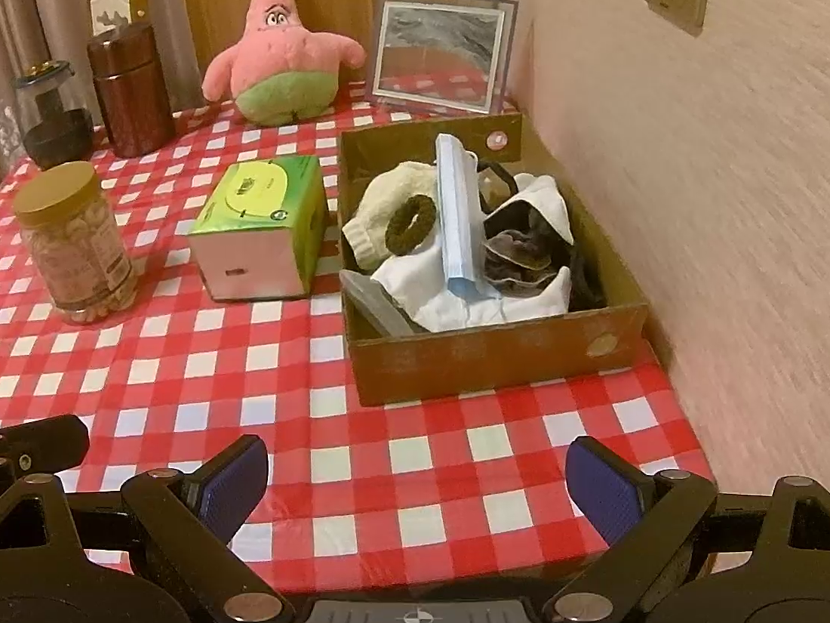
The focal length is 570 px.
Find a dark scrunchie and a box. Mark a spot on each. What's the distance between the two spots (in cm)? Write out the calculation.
Dark scrunchie: pixel (412, 221), depth ≈ 47.2 cm
Box: pixel (257, 235), depth ≈ 46.0 cm
Difference across the image ≈ 13.1 cm
Depth difference = 47.2 − 46.0 = 1.2 cm
Straight-line distance = √(difference across the image² + depth difference²) = √(13.1² + 1.2²) = 13.2 cm
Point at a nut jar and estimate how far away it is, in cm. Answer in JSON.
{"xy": [69, 228], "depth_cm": 44.8}
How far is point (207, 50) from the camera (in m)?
0.835
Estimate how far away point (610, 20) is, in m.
0.444
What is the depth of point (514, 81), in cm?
82.4
